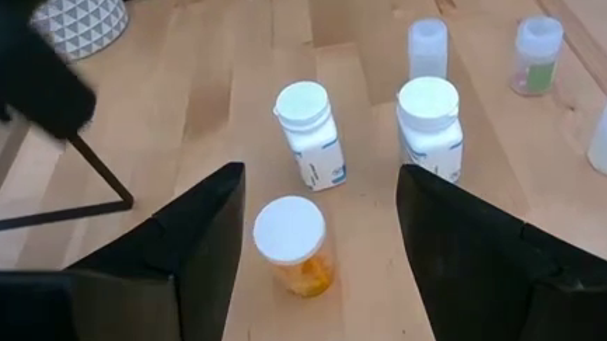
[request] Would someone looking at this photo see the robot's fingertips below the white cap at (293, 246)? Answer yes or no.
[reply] No
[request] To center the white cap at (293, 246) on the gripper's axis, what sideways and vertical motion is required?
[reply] Left by 0.2in and down by 4.7in
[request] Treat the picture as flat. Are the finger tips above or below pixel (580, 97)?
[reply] Below
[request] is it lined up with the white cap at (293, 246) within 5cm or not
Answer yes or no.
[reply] No
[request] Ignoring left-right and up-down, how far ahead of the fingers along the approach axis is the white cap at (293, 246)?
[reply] Around 5.3in
